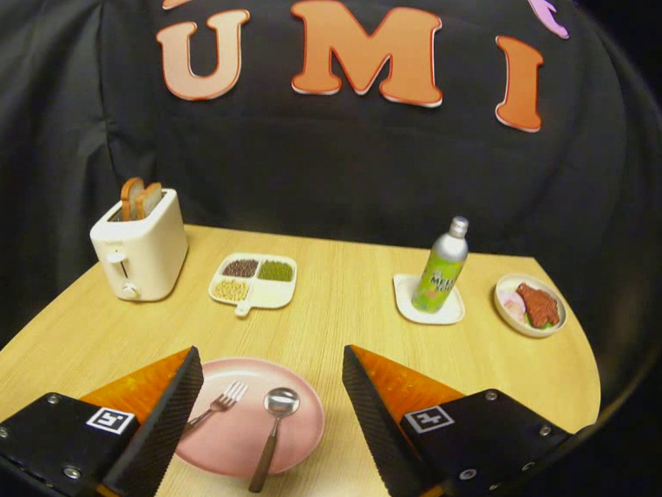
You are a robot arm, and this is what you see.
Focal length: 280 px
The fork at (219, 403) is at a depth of 11.4in.
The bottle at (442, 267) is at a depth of 17.0in.
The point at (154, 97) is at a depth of 23.5in.
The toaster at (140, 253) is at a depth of 14.8in.
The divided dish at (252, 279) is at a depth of 20.9in.
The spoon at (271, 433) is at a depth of 10.4in.
